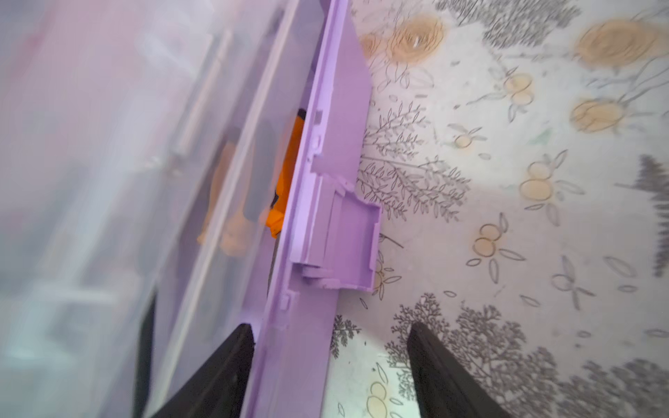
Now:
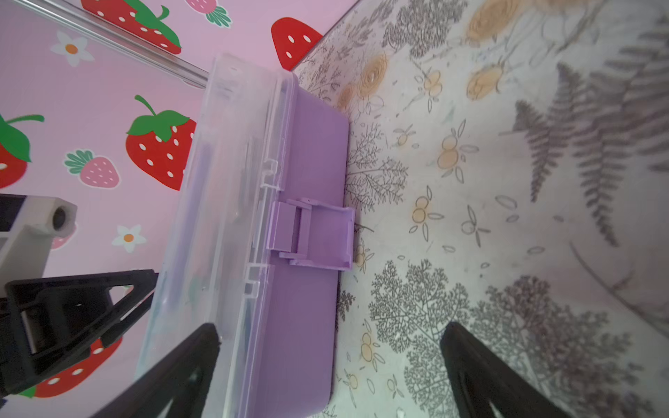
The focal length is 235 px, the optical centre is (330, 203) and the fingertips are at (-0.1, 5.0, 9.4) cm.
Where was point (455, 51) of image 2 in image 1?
[556, 62]
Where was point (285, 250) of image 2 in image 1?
[316, 264]
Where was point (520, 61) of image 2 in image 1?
[650, 109]
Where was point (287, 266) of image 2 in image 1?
[308, 287]
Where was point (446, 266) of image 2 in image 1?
[525, 322]
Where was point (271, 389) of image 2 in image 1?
out of view
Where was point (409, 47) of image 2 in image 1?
[483, 28]
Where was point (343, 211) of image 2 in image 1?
[370, 208]
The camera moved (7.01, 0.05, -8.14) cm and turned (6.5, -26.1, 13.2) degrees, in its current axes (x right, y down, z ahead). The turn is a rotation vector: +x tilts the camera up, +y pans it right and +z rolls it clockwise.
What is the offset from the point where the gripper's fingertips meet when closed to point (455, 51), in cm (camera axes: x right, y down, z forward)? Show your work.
In image 1: (556, 62)
Lens distortion: small
Without the rotation = (556, 62) rotated by (-6.5, 26.1, -13.2) degrees = (803, -104)
Parallax in x = 803 − 455 = 348 px
Pixels from centre = 803 − 330 = 473 px
Depth = (focal length × move right − pixels from centre × move ahead) / parallax = (235 × 7.01 − 473 × (-8.14)) / 348 = (1647.35 − (-3850.22)) / 348 = 5497.57 / 348 = 15.8 cm
Right of the camera ≈ 8.4 cm
Down from the camera ≈ -9.6 cm
Offset = (right, down, depth) − fingertips = (8.4, -9.6, 15.8) − (-0.1, 5.0, 9.4) = (8.5, -14.6, 6.4) cm
Between the fingers? no
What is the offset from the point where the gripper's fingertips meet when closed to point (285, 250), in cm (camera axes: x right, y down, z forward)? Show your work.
In image 1: (316, 264)
Lens distortion: small
Without the rotation = (316, 264) rotated by (-6.5, 26.1, -13.2) degrees = (450, 290)
Parallax in x = 450 − 285 = 165 px
Pixels from centre = 450 − 330 = 120 px
Depth = (focal length × move right − pixels from centre × move ahead) / parallax = (235 × 7.01 − 120 × (-8.14)) / 165 = (1647.35 − (-976.8)) / 165 = 2624.15 / 165 = 15.9 cm
Right of the camera ≈ -3.1 cm
Down from the camera ≈ 3.0 cm
Offset = (right, down, depth) − fingertips = (-3.1, 3.0, 15.9) − (-0.1, 5.0, 9.4) = (-3.0, -2.0, 6.5) cm
Between the fingers? no
